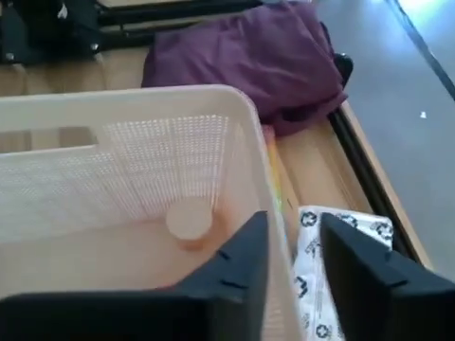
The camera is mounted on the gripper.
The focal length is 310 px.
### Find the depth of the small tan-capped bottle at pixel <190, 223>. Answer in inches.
12.0 inches

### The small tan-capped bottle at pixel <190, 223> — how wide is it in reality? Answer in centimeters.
4.4 centimeters

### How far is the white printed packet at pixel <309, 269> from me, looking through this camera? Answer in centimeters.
32.7 centimeters

